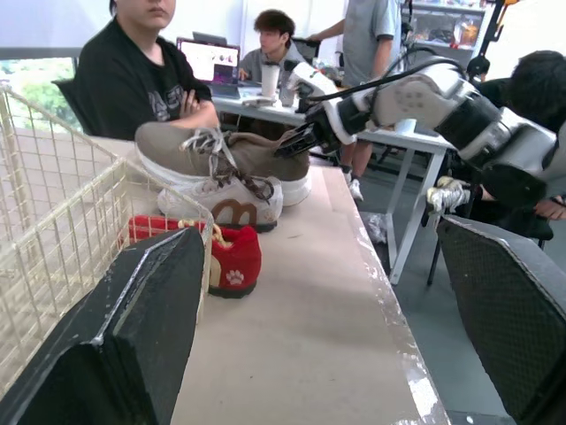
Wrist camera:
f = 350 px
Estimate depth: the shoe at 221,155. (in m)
0.483 m
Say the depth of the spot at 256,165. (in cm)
49.4 cm
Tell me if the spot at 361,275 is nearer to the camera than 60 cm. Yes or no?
yes
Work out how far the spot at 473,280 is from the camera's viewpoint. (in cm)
8.3 cm
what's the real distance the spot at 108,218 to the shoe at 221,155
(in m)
0.217 m
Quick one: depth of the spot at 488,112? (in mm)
369 mm
